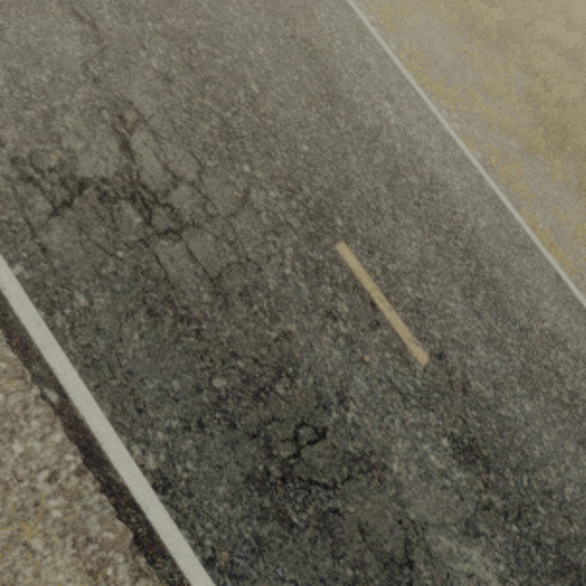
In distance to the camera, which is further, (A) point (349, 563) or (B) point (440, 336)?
(B) point (440, 336)

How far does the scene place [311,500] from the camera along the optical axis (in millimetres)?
6011

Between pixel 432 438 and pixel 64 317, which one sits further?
pixel 432 438

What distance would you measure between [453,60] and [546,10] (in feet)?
13.6

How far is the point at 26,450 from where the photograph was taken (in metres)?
5.12

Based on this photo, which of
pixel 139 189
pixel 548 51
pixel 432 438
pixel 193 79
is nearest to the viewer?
pixel 139 189

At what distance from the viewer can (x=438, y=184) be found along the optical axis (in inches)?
362

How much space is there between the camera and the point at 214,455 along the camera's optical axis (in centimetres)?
574

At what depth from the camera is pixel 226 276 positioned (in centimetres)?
662

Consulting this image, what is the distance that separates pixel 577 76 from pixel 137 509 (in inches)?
493

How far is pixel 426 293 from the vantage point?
800cm

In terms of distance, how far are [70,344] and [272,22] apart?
5.77 m

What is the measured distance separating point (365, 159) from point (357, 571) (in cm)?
523

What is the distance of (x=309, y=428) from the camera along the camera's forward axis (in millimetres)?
6325

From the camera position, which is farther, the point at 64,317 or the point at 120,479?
the point at 64,317

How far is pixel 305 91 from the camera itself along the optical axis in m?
8.58

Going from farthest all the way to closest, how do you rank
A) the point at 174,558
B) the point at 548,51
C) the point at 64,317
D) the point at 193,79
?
1. the point at 548,51
2. the point at 193,79
3. the point at 64,317
4. the point at 174,558

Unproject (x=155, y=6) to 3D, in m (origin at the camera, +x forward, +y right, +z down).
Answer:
(7.85, -1.80, -3.66)

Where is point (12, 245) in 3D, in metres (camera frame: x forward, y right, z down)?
(5.67, -2.69, -0.44)

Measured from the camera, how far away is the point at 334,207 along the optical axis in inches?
309

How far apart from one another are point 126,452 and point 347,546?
7.69 ft

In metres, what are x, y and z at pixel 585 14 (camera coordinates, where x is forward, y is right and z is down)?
(14.07, 6.24, -6.01)

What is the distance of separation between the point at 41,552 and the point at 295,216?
14.8ft
